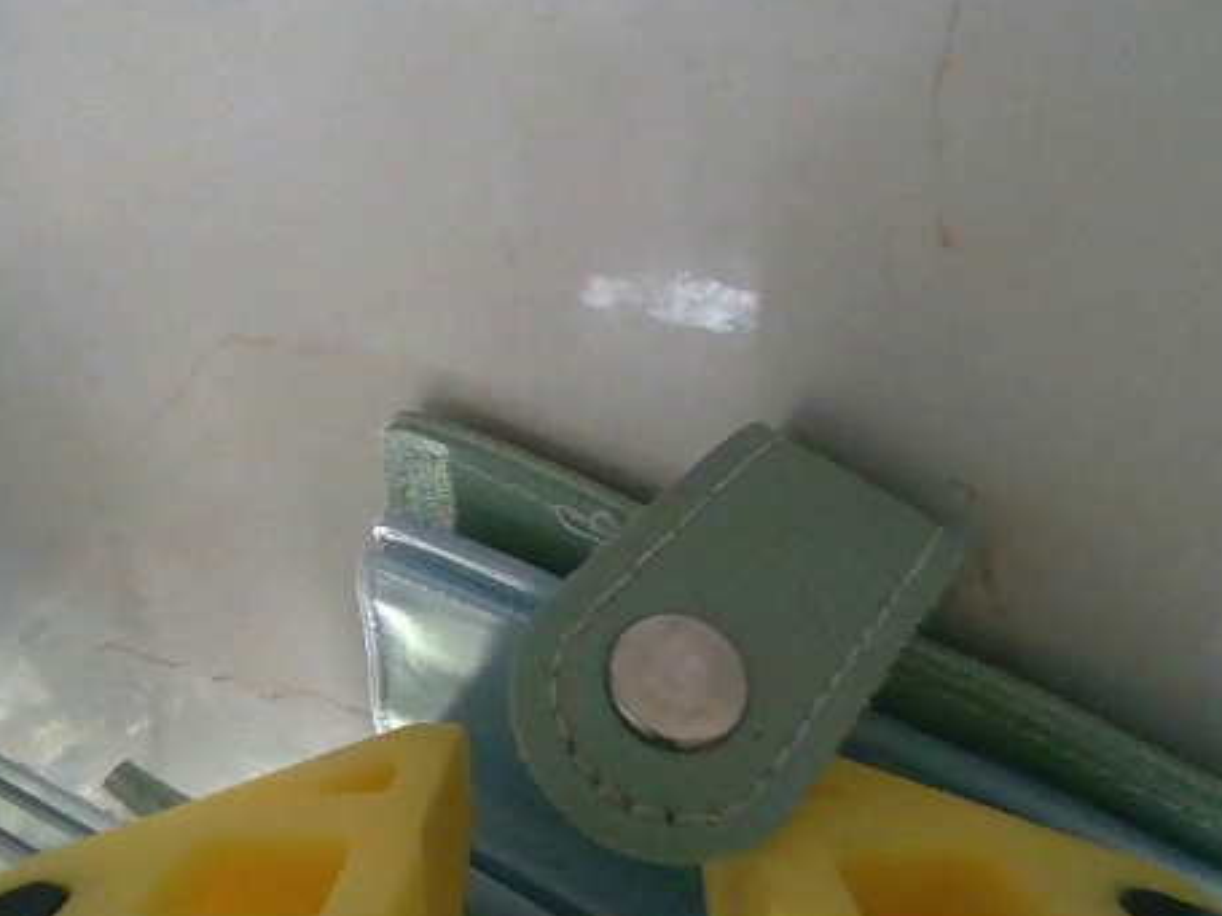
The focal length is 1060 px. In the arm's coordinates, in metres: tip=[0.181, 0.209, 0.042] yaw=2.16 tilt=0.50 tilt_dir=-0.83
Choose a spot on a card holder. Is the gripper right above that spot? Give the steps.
Card holder: pixel (500, 492)
Where the gripper would land: (721, 574)
Error right in the image ≈ -0.021 m
Error up in the image ≈ 0.009 m
Image right, in the arm's axes = (cos(yaw), sin(yaw)) = (cos(2.16), sin(2.16)) = (-0.556, 0.831)
Image up, in the arm's axes = (-sin(yaw), cos(yaw)) = (-0.831, -0.556)
Move = error right · image right + error up · image up = -0.021 · (-0.556, 0.831) + 0.009 · (-0.831, -0.556) = (0.004, -0.022) m
Goal = tip + move = (0.181, 0.209) + (0.004, -0.022) = (0.185, 0.187) m
Distance to move = √(0.004² + (-0.022)²) = 0.022 m
Lined up (within 0.02 m)? 0.022 ≥ 0.02, so no
